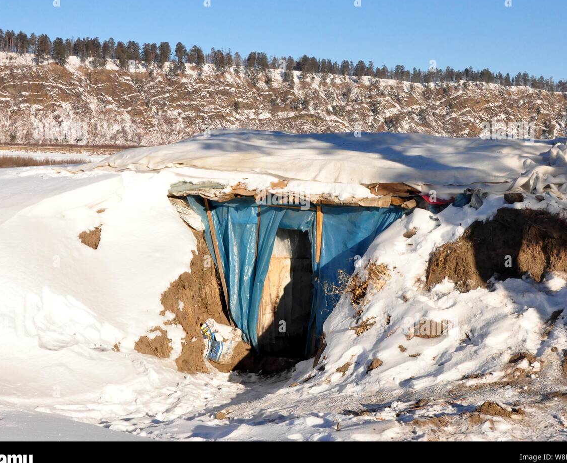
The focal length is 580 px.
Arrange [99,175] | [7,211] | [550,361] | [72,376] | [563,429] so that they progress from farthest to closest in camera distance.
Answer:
[99,175] > [7,211] > [72,376] > [550,361] > [563,429]

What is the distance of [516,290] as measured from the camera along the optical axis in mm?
5569

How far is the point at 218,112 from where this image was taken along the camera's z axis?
41.0m

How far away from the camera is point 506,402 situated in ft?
13.3

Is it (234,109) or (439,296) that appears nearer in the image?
(439,296)

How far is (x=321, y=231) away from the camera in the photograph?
25.2ft

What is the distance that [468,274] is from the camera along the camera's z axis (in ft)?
19.6

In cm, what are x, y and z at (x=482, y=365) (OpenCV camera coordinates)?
(166, 112, 482)

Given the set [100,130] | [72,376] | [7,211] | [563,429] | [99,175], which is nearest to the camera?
[563,429]

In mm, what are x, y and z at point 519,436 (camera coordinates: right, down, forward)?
(1414, 1229, 3486)

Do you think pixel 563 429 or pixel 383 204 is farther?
pixel 383 204

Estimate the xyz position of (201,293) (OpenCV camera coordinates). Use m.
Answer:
(-1.14, 0.87, 8.10)

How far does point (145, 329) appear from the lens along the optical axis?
7.09m

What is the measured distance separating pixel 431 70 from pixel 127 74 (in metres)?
27.7

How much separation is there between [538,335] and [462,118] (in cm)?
4222

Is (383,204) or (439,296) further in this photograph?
(383,204)

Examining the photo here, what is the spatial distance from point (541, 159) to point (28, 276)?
615 centimetres

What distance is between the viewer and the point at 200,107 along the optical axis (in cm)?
4120

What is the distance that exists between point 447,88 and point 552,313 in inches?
1853

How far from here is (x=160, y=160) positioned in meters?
8.47

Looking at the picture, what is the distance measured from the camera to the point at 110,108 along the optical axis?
39.6m

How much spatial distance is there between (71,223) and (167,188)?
145 centimetres
